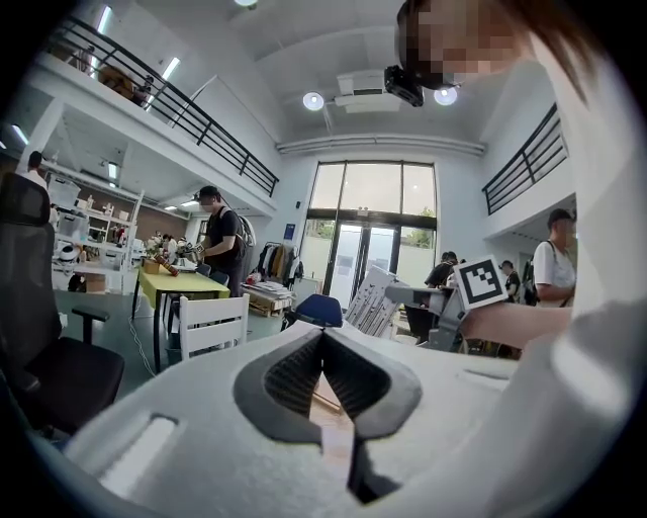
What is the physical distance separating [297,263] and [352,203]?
2228 mm

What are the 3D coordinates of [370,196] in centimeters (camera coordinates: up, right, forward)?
(163.5, 131.0, 396.3)

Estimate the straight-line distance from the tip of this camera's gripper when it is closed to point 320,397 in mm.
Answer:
362

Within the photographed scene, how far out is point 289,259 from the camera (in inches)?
148.68

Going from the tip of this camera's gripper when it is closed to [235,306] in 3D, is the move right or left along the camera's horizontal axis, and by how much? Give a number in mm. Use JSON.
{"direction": "left", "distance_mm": 459}

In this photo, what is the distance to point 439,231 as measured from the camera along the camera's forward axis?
10.130ft

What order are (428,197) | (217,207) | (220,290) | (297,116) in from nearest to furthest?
1. (220,290)
2. (217,207)
3. (428,197)
4. (297,116)

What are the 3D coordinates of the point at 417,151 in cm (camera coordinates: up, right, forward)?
(292.2, 261.9, 336.8)

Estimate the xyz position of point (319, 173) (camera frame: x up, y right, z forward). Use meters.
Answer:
(2.702, -0.102, 4.646)

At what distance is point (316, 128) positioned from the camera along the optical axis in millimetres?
4280

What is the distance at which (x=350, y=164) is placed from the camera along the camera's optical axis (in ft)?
14.165

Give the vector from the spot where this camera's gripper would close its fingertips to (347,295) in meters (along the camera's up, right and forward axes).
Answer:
(-0.979, 0.613, 3.710)

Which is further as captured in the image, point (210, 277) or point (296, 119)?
point (296, 119)

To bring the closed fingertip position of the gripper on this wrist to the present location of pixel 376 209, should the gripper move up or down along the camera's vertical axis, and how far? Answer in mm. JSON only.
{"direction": "up", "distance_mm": 1280}

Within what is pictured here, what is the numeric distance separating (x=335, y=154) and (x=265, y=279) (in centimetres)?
420.9

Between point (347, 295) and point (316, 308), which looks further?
point (347, 295)

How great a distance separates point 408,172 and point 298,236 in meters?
3.639

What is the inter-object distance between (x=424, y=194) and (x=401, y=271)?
2.162 metres

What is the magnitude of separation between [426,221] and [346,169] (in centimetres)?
277.0

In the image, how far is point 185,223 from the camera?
5229 mm

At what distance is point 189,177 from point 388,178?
16.866 ft

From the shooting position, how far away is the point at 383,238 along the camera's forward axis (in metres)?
3.721

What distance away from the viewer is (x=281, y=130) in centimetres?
419.0

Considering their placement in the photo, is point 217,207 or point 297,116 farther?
point 297,116

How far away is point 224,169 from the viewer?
2664mm

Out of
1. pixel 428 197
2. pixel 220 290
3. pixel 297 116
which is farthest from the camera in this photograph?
pixel 297 116

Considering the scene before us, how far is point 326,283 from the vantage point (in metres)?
4.017
